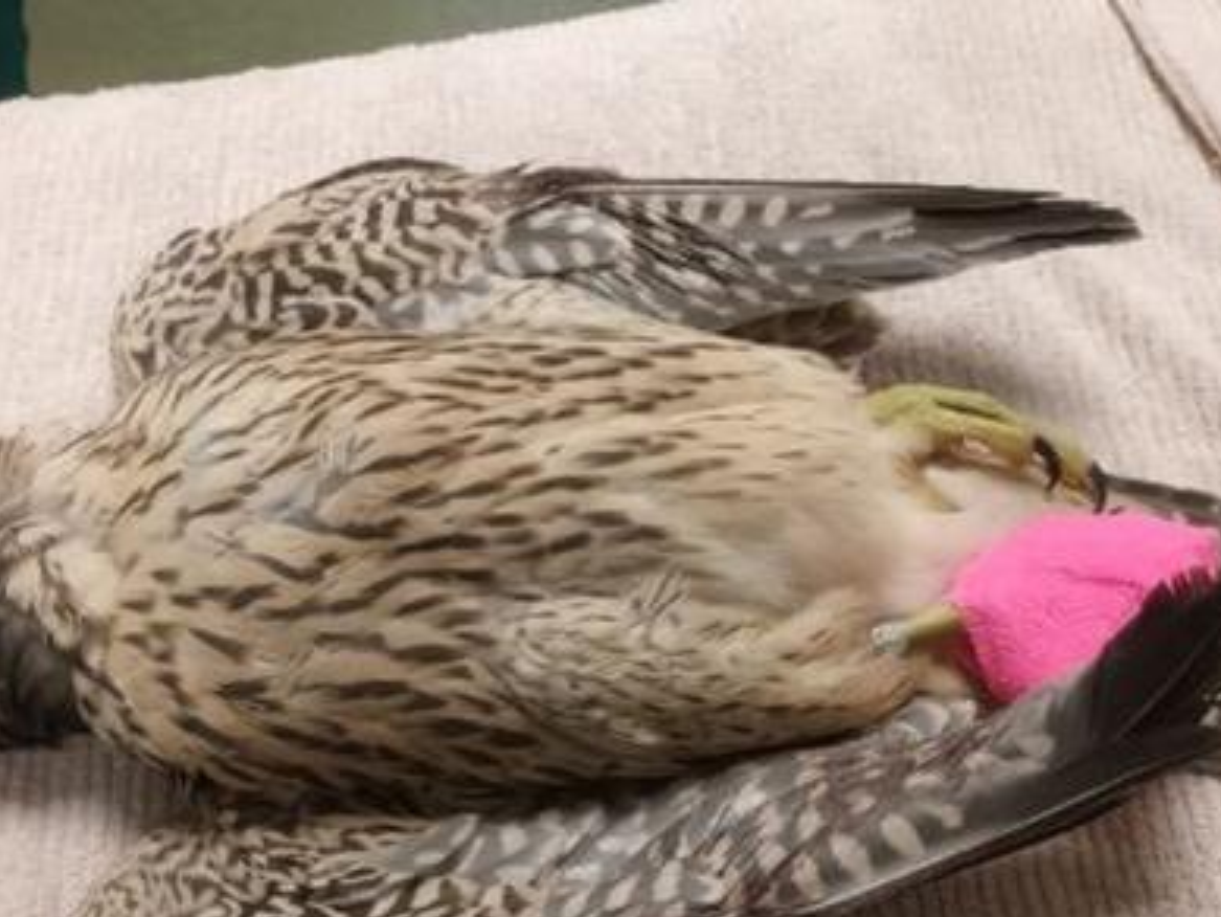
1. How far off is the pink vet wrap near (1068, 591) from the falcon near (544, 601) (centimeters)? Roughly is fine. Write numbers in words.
Thirteen centimetres
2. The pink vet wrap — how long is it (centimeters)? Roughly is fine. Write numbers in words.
Seven centimetres
